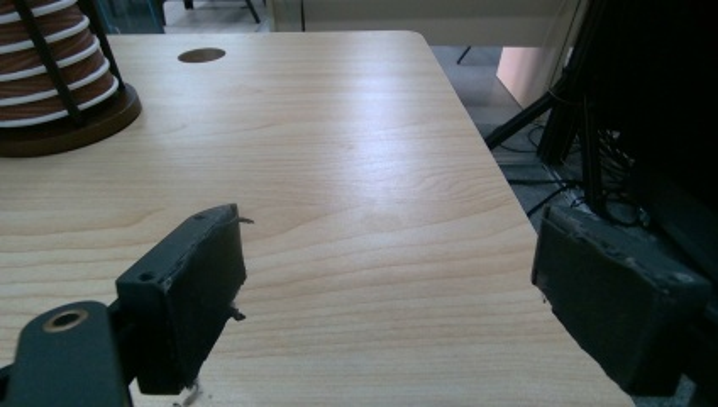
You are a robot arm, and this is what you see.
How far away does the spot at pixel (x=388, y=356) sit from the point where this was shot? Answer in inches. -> Around 5.3 in.
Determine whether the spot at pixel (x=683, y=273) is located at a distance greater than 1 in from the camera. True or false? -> True.
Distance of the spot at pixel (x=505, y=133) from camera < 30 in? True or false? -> False.
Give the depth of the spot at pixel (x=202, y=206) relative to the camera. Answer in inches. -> About 7.9 in from the camera.
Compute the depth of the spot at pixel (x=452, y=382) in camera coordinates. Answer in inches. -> Estimated at 5.0 in.
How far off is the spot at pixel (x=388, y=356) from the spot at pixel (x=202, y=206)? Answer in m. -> Looks like 0.129 m.
